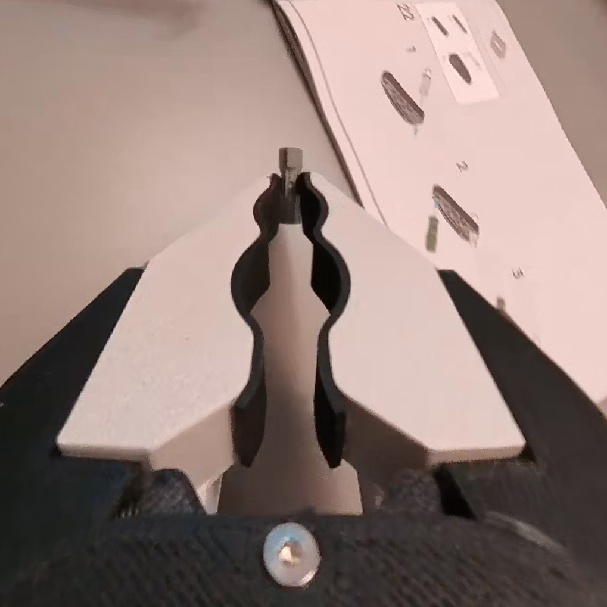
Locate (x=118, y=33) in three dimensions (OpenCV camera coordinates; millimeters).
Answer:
(-66, -97, 154)

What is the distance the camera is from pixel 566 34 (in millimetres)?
253

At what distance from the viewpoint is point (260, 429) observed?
0.271 ft

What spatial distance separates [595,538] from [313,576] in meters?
0.033

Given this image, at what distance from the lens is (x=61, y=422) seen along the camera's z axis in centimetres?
6.9

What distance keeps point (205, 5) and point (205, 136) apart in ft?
0.195

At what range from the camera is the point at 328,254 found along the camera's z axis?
0.327 ft

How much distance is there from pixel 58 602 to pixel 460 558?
4.0 centimetres

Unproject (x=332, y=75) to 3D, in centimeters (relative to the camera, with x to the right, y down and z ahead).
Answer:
(1.2, -9.3, 18.1)

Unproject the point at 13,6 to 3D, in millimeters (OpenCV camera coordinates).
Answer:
(-97, -99, 142)

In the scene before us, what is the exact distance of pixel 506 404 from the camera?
74mm

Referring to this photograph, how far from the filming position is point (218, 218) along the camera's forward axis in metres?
0.107

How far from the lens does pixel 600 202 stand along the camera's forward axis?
22.7cm

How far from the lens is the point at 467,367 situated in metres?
0.078

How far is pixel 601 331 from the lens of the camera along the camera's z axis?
209mm
